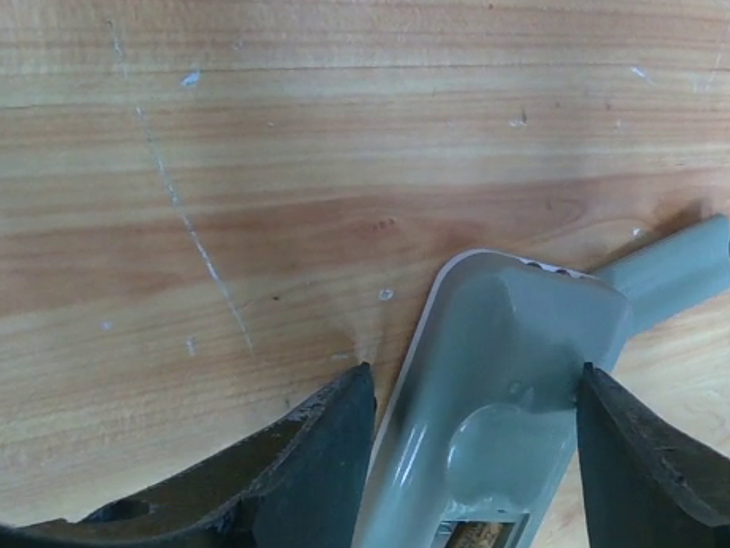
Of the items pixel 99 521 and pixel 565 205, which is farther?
pixel 565 205

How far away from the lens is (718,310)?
0.195 meters

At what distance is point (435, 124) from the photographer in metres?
0.134

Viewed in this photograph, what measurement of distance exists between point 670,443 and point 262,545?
5.9 cm

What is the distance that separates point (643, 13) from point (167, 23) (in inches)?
3.76

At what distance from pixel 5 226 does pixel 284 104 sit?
4.7 centimetres

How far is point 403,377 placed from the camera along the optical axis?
0.148 m

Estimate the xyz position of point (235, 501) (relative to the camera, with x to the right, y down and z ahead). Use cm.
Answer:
(-1.4, 2.6, 8.0)

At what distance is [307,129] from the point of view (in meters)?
0.125

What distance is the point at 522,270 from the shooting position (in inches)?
5.48

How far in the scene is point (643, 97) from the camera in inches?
5.91

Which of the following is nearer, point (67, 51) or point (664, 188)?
point (67, 51)

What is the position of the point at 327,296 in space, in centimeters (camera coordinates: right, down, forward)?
(-0.7, 0.5, 14.1)

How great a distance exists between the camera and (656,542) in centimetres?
7.9

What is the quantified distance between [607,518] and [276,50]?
0.094 m

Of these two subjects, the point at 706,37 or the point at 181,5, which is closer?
the point at 181,5

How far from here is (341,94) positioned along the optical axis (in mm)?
124

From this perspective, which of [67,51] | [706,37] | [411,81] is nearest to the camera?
[67,51]

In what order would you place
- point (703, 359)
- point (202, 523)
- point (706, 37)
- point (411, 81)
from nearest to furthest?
point (202, 523) < point (411, 81) < point (706, 37) < point (703, 359)

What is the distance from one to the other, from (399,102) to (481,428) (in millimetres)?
69

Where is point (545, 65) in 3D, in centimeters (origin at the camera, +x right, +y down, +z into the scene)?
(3.7, -4.2, 13.7)

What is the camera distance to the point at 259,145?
12.3 centimetres

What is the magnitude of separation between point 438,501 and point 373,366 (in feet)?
0.108
